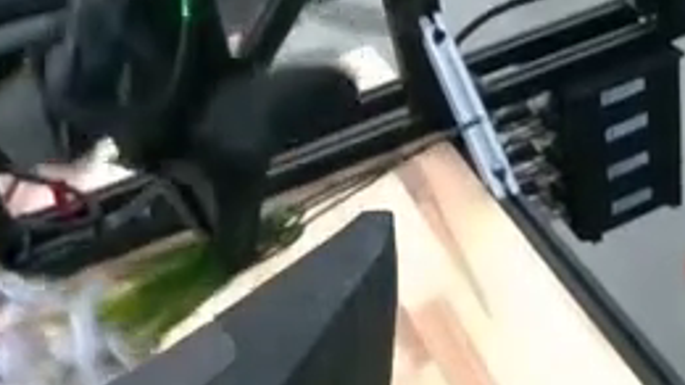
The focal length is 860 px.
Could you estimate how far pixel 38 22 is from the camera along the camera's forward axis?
3.010 ft

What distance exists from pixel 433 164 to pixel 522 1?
24.3cm

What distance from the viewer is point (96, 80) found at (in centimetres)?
37.5

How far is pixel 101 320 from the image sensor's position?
47.4cm

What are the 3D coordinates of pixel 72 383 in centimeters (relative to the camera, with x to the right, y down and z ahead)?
(-14.4, 10.2, 50.6)

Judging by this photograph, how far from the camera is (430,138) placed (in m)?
0.703

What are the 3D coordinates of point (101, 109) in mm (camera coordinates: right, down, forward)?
(-99, -36, 376)

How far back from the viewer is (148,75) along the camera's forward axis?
1.251 feet

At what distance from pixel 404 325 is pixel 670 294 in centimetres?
119.6

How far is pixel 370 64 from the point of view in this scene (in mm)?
814

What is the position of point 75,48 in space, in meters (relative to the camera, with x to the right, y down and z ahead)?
(-0.112, -0.062, 0.379)

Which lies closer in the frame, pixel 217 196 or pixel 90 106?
pixel 90 106

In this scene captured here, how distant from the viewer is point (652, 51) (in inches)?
28.62

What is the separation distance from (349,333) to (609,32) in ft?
2.344

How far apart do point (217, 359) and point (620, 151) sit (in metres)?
0.746

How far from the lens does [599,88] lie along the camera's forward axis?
723 mm

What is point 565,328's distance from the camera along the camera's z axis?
0.521 meters

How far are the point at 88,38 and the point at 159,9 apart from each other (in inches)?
1.25
